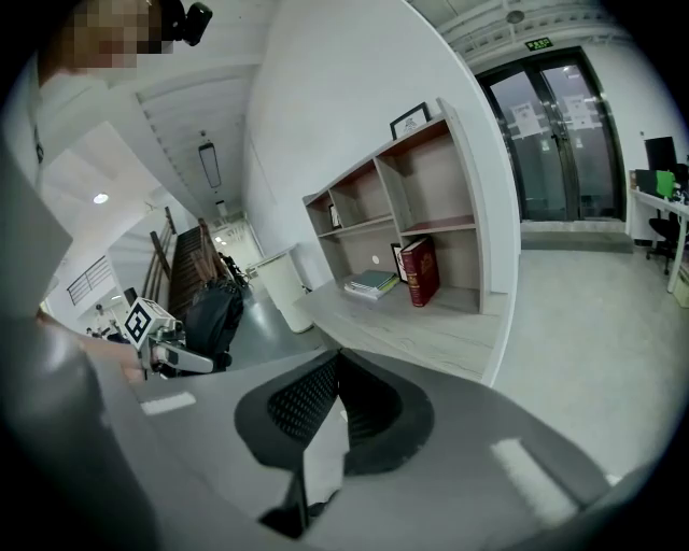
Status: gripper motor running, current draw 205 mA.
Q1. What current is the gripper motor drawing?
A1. 205 mA

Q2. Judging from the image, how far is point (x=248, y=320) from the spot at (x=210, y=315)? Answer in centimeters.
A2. 248.7 centimetres.

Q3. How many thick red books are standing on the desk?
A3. There is one thick red book standing on the desk.

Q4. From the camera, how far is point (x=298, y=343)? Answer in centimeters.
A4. 136.0 centimetres.

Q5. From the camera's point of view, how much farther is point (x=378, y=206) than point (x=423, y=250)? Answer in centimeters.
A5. 16.3 centimetres.

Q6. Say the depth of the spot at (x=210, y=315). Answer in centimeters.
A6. 20.6 centimetres.

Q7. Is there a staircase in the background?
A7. Yes, there is.

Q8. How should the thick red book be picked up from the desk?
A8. Grip it firmly around its spine and covers, since it looks thick and probably heavy.

